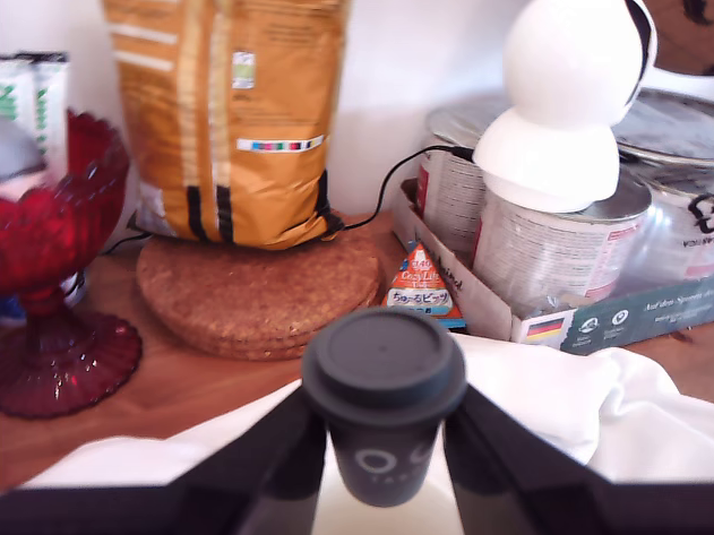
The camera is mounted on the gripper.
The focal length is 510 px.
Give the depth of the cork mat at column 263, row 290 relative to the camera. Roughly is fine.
362 mm
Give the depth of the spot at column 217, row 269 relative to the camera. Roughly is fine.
378 mm
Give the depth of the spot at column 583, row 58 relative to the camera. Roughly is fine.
257 mm
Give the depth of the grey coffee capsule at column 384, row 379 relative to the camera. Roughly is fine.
92 mm
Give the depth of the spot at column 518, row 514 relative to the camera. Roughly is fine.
77 mm
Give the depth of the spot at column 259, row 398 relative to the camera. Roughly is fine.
316 mm
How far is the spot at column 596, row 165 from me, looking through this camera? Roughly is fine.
290 mm
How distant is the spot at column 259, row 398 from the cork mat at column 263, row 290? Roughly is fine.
80 mm
